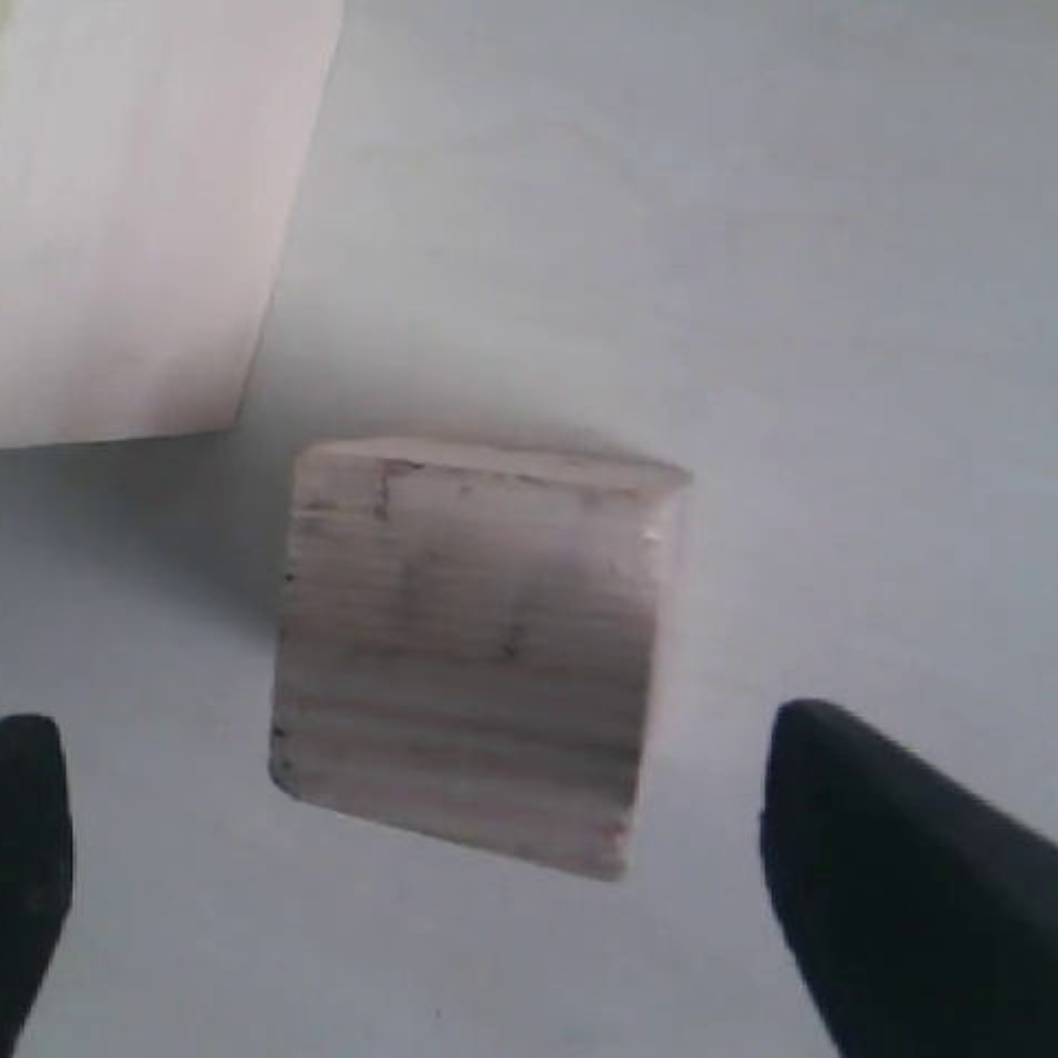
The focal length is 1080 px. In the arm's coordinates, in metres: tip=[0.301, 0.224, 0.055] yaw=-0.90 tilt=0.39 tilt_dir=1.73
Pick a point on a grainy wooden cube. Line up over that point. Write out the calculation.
Grainy wooden cube: pixel (474, 649)
Going straight down, the gripper lands at: (475, 716)
Offset right in the image ≈ -0.001 m
Offset up in the image ≈ 0.008 m
Image right, in the arm's axes = (cos(yaw), sin(yaw)) = (cos(-0.90), sin(-0.90)) = (0.622, -0.783)
Image up, in the arm's axes = (-sin(yaw), cos(yaw)) = (0.783, 0.622)
Move = offset right * image right + offset up * image up = -0.001 * (0.622, -0.783) + 0.008 * (0.783, 0.622) = (0.006, 0.006) m
New position = tip + move = (0.301, 0.224) + (0.006, 0.006) = (0.307, 0.230) m
Distance to move = sqrt(0.006^2 + 0.006^2) = 0.008 m
Lined up before the move (within 0.02 m)? 0.008 < 0.02, so yes
